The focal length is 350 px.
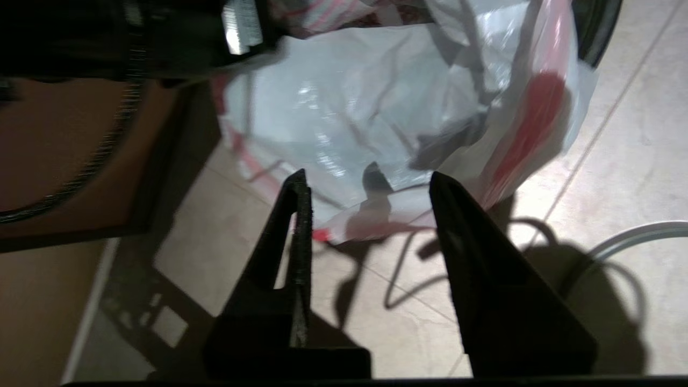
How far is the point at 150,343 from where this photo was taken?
669 millimetres

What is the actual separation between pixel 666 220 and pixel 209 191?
0.634 metres

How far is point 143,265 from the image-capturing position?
674 mm

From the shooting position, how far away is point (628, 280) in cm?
37.8

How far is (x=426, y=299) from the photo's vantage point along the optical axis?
468 millimetres

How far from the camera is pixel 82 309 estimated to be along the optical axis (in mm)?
743

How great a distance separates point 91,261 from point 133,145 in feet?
1.009

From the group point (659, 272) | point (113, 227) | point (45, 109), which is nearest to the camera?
point (659, 272)

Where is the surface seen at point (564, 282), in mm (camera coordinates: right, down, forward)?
(257, 104, 403)

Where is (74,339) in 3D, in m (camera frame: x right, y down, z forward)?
(-0.614, 0.326, 0.761)

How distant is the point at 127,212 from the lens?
0.638m

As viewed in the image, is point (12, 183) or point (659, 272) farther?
point (12, 183)

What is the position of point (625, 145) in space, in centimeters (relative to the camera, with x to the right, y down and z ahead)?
(30.5, -5.5, 37.3)

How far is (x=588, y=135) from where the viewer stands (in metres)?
0.388

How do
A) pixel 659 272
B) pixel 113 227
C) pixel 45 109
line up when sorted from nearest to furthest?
pixel 659 272 < pixel 45 109 < pixel 113 227

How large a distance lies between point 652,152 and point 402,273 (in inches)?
12.45

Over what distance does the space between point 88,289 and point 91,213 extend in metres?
0.263

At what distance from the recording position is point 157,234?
2.166 ft

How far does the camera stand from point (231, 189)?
58.8 centimetres

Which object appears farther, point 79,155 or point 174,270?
point 174,270

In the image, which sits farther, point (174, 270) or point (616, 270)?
point (174, 270)

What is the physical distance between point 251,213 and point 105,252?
1.309 feet

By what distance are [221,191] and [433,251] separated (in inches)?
14.57
